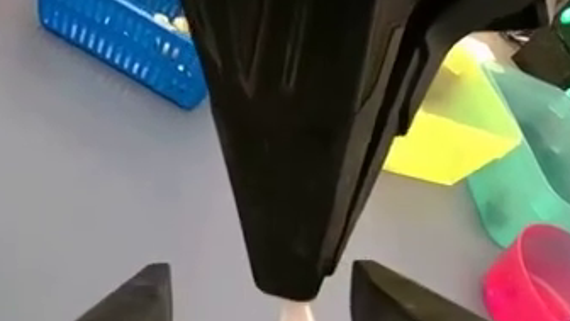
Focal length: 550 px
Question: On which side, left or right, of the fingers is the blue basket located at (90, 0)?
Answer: From what I can see, left.

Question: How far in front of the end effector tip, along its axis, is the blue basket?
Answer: 28.4 cm from the fingertips.

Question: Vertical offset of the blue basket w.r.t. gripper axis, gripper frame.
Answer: Shift 5.1 cm up to line up.

